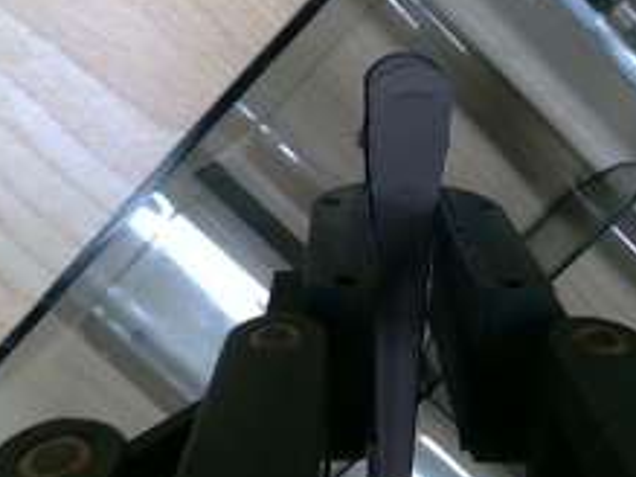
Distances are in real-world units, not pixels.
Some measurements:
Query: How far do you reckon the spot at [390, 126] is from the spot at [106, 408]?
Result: ~4.2 in
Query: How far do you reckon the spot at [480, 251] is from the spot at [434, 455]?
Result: ~3.4 in
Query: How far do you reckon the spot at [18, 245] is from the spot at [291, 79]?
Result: ~2.9 in
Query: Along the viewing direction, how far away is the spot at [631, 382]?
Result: ~2.5 in
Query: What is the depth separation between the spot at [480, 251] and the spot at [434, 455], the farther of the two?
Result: ~2.7 in
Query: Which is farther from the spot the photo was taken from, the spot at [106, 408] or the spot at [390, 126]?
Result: the spot at [106, 408]
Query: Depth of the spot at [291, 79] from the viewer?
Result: ~5.1 in
